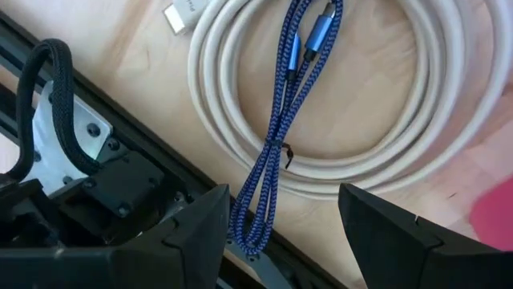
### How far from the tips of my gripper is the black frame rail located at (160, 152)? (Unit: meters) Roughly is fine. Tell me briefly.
Approximately 0.09 m.

